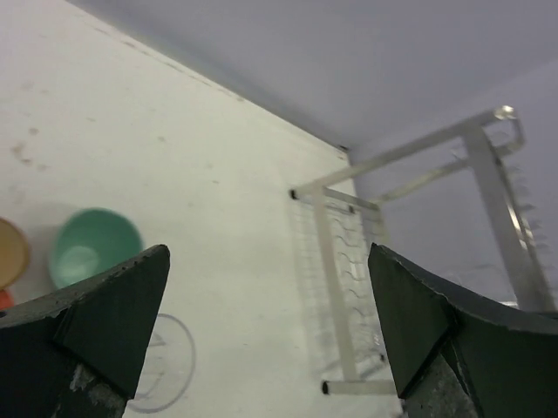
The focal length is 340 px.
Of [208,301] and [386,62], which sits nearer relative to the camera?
[208,301]

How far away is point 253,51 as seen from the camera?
2.047 ft

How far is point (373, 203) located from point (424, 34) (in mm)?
402

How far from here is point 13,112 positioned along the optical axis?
355 mm

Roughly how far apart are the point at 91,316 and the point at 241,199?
51.0 cm

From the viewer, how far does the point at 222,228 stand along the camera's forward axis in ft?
1.78

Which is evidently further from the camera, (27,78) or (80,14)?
(80,14)

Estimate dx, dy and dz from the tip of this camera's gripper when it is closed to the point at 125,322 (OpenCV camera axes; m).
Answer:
(-0.043, 0.011, -0.040)

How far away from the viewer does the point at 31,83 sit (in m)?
0.38

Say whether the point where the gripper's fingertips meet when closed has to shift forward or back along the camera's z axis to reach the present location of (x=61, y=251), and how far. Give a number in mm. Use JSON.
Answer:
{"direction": "forward", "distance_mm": 185}

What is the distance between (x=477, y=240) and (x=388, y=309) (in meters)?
0.83

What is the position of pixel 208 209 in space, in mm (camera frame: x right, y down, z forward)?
(-118, -3, 531)

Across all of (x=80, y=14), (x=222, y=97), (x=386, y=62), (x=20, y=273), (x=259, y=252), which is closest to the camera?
(x=20, y=273)

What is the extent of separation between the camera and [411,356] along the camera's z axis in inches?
3.97

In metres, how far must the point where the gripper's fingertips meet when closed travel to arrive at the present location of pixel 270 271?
0.46

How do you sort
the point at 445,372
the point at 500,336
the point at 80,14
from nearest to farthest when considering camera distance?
1. the point at 500,336
2. the point at 445,372
3. the point at 80,14

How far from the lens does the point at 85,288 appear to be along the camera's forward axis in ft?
0.31

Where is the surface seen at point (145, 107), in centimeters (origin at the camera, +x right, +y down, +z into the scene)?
(-20.2, -15.1, 49.0)

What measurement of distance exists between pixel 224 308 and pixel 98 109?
319 mm

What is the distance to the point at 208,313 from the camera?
475mm

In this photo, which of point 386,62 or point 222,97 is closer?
point 222,97

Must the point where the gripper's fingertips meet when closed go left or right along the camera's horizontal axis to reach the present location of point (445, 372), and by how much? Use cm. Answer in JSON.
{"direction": "right", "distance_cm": 4.7}

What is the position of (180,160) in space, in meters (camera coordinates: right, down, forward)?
(-0.157, -0.077, 0.515)

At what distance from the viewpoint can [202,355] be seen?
0.45 meters

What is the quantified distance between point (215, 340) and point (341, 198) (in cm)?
44.0

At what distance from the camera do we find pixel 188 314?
1.472ft

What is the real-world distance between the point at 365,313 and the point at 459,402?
0.72 metres
